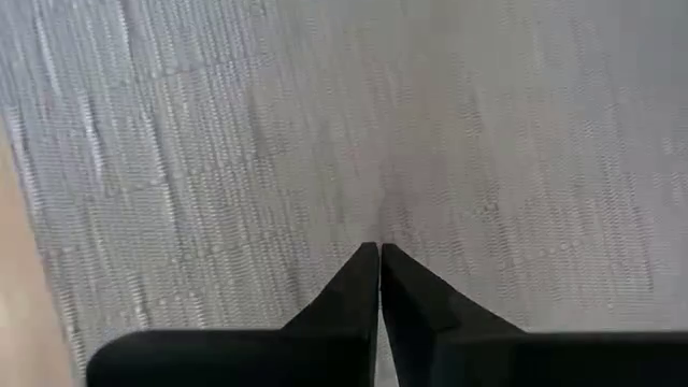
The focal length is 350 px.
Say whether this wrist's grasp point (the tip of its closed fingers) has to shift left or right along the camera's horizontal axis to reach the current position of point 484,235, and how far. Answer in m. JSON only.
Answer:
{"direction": "right", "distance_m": 0.037}

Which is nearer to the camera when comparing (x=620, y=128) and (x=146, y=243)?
(x=146, y=243)

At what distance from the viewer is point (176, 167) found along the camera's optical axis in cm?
11.0

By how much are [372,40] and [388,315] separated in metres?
0.09

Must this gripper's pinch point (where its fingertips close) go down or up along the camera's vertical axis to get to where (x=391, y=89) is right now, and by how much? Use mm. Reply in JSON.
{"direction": "up", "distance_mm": 55}

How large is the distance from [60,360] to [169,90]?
0.09 m

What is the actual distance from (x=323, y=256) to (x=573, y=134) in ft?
0.32

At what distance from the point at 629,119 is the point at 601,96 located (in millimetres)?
14

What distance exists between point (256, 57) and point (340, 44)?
0.03m

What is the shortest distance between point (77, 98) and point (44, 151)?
0.02 meters

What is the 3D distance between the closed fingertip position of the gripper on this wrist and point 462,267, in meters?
0.03

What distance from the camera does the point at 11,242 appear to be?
0.10 meters

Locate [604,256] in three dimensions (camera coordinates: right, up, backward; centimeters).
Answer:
(9.2, -2.1, -12.3)

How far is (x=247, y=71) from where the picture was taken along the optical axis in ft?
0.37

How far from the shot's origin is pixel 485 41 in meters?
0.12

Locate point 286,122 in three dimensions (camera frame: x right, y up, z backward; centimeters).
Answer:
(-2.0, 2.5, -11.4)

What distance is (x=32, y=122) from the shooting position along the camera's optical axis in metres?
0.10

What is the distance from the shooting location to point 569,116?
12.3 cm

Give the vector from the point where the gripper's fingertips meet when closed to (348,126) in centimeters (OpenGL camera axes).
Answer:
(-0.9, 4.3, -0.6)

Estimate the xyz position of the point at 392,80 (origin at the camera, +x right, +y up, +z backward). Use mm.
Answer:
(15, 40, -117)

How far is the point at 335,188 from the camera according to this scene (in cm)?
11.5

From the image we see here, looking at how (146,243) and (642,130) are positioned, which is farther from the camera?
(642,130)

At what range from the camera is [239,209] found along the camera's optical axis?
104mm

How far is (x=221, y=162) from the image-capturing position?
11.2 cm
